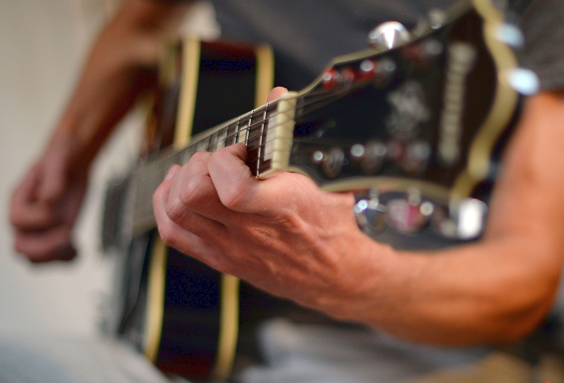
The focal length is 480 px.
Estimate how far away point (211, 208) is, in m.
0.396
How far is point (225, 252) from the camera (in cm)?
43.3
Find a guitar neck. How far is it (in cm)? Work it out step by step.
Location: (209, 141)
Opposite edges: (134, 197), (294, 104)
Size in pixels = √((294 − 134)² + (197 − 104)²) = 185 px
Actual size ≈ 16.0 cm
Distance = focal length × actual size ÷ size in pixels = 480 × 16.0 ÷ 185 = 41.5 cm
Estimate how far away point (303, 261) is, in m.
0.465
